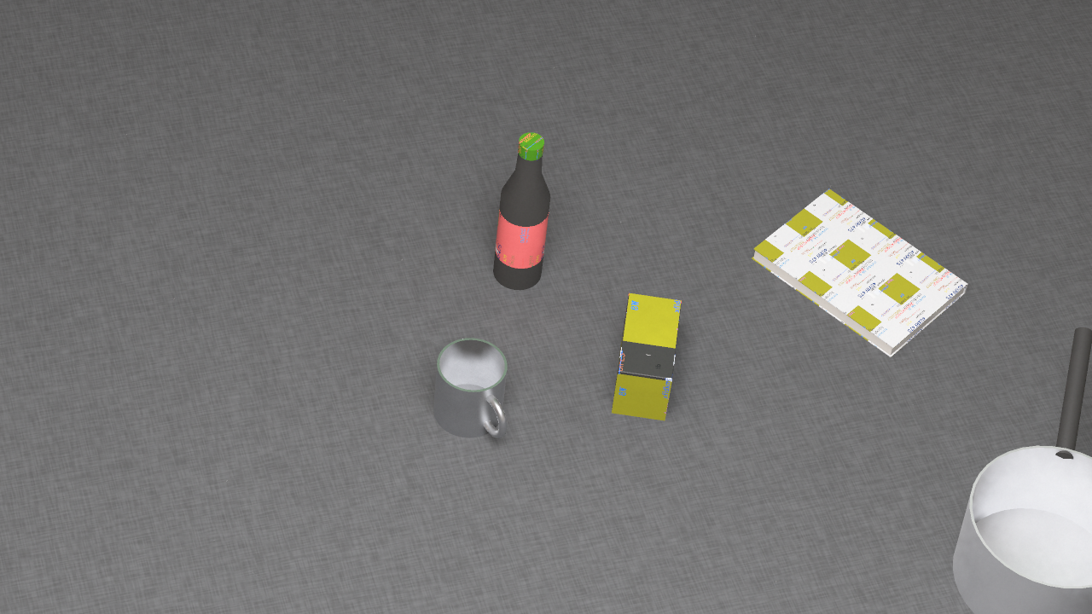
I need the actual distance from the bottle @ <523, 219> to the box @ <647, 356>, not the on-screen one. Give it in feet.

0.7 ft

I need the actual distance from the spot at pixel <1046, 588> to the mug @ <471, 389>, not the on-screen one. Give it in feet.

2.4 ft

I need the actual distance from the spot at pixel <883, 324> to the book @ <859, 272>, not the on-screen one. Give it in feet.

0.3 ft

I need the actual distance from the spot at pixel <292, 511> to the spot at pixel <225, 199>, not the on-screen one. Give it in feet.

1.6 ft

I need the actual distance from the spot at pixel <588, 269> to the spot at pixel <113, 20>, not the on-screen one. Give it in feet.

2.4 ft

